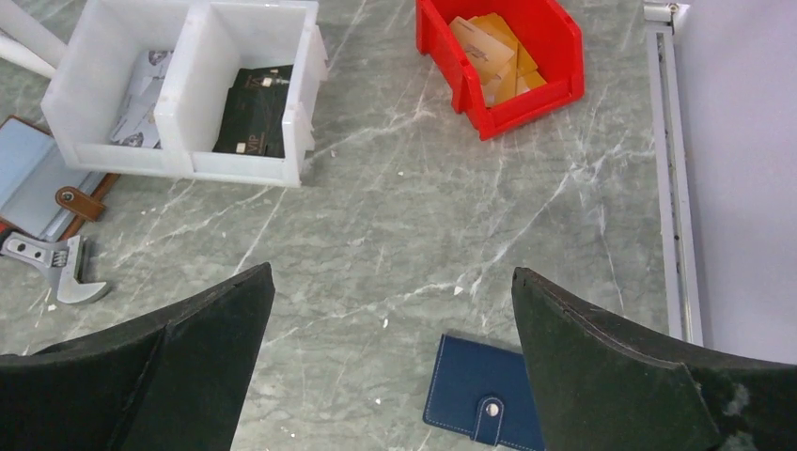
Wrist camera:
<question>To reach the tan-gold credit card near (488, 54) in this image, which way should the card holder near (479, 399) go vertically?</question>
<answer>up</answer>
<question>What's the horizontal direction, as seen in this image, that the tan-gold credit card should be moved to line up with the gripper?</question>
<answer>left</answer>
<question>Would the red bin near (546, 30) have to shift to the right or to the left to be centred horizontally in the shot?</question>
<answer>left</answer>
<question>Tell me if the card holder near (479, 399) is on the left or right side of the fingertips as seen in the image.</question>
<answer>right</answer>
